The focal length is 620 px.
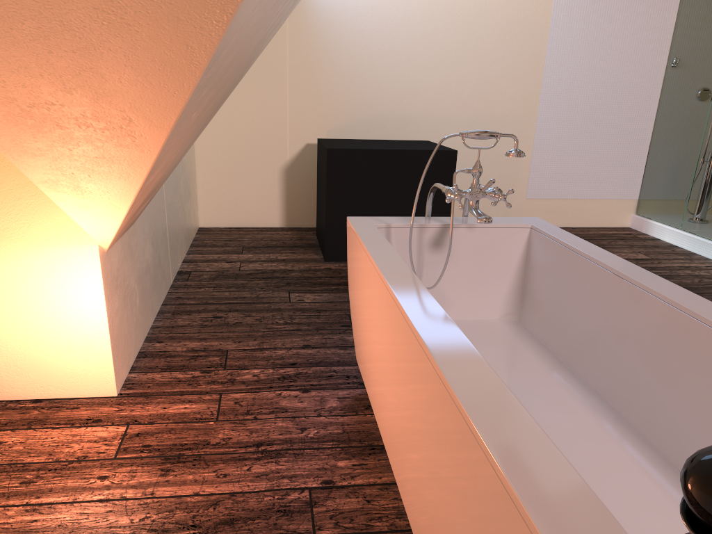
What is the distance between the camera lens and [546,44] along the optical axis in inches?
198

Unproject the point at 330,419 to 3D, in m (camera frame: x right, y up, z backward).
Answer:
(-0.09, -0.47, -2.24)

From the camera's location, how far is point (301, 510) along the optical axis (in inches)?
69.8

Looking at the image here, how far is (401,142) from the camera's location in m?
4.56

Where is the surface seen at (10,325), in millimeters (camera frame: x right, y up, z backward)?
(-1229, -121, -2190)

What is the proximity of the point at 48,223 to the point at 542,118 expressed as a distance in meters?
4.28

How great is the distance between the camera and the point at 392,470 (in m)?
1.96

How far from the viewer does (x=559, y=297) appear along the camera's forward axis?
2.17 m

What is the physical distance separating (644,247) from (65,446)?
447 cm

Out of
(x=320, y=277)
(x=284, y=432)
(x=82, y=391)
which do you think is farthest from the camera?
(x=320, y=277)

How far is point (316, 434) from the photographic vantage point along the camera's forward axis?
2146 millimetres

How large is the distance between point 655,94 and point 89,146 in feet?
17.1

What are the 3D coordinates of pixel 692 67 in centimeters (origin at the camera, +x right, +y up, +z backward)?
(267, 177, -488)

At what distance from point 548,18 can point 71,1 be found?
4.88 metres

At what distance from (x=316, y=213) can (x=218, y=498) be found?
3334 millimetres

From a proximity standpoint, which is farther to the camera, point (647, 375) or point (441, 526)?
point (647, 375)

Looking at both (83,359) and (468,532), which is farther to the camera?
(83,359)

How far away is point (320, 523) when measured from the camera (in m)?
1.72

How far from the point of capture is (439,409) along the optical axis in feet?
3.75

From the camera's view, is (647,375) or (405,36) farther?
(405,36)

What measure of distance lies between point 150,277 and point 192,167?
1.98 meters

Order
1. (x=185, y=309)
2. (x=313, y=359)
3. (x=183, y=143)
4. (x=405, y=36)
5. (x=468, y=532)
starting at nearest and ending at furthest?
(x=468, y=532), (x=183, y=143), (x=313, y=359), (x=185, y=309), (x=405, y=36)

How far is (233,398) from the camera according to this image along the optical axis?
237 cm
